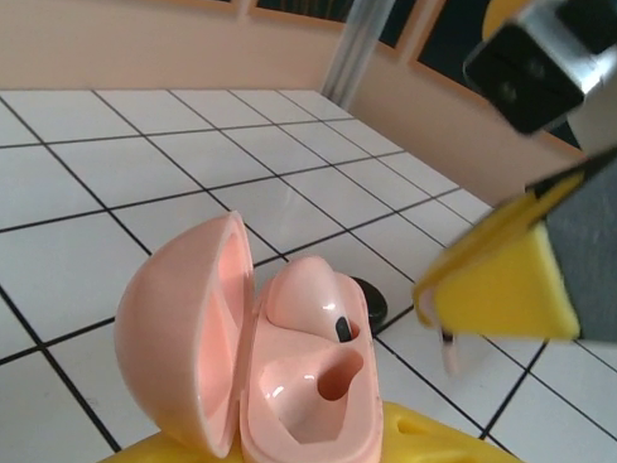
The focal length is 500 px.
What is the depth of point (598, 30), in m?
0.16
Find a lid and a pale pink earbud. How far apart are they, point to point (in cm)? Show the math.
Lid: pixel (187, 304), depth ≈ 6.6 cm
Pale pink earbud: pixel (304, 298), depth ≈ 8.3 cm
Difference in the image plane ≈ 1.6 cm
Depth difference = 8.3 - 6.6 = 1.7 cm
Total distance = √(difference in the image plane² + depth difference²) = √(1.6² + 1.7²) = 2.3 cm
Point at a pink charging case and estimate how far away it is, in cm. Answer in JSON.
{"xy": [212, 371], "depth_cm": 7.1}
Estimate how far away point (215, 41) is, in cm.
61.9
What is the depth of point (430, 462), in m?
0.07
